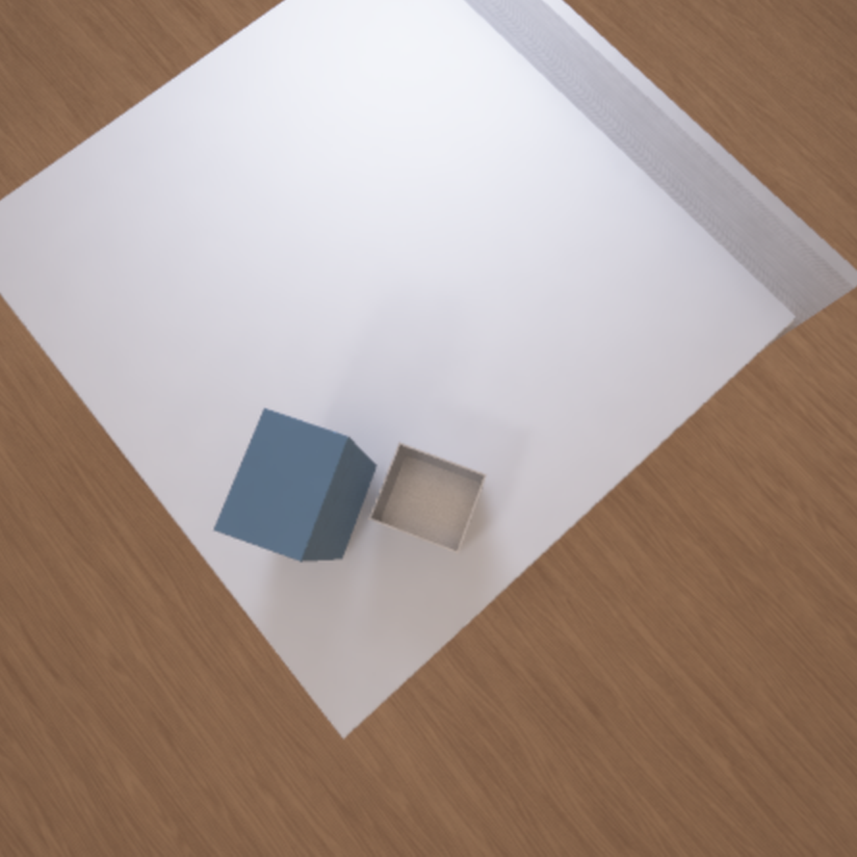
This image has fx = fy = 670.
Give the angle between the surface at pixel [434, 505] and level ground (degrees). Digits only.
0
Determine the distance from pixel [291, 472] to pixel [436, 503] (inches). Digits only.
10.8
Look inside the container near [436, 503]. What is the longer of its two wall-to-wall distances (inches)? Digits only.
4.4
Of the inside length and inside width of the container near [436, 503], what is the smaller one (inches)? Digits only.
3.8
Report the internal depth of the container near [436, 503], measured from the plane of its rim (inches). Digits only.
3.7
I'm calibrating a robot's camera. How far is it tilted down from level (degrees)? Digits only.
79
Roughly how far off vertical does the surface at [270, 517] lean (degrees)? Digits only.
90
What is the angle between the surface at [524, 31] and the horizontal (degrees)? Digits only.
90
